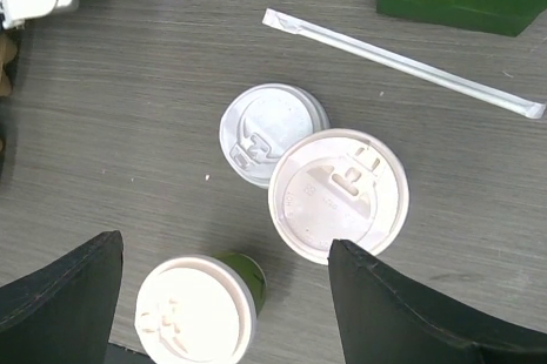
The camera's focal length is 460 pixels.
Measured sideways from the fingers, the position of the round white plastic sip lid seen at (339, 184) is 2.8 in right.
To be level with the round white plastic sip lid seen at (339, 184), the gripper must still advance 4.3 in.
